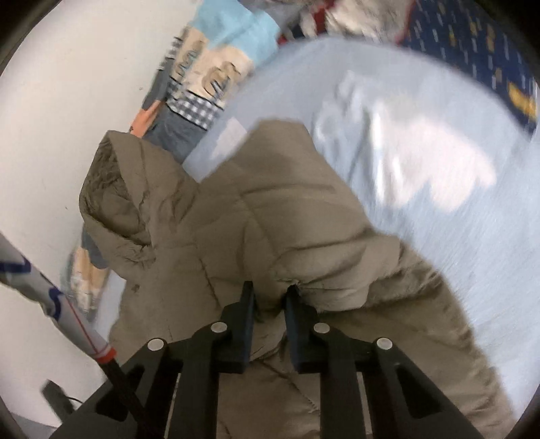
whether the spot at pixel [328, 257] is farther from the viewer than the spot at pixel [231, 275]
Return a boolean.
False
Taking the spot at pixel [168, 360] as the reference, how far behind it is the spot at pixel [267, 277] in depth? Roughly is fine. Tell me briefly.
It's 5 centimetres farther away.
Could you check which is nearer to the camera, the spot at pixel [296, 357] or the spot at pixel [327, 283]? Tell me briefly.
The closer one is the spot at pixel [296, 357].
What's the z-distance of the spot at pixel [116, 136] from the camera? Roughly is fine. Tell me briefly.
It's 26 centimetres away.
Estimate the distance that separates the spot at pixel [296, 357] and the spot at pixel [328, 257]. Roughly is fine. Tell me briefly.
Roughly 5 centimetres in a straight line.
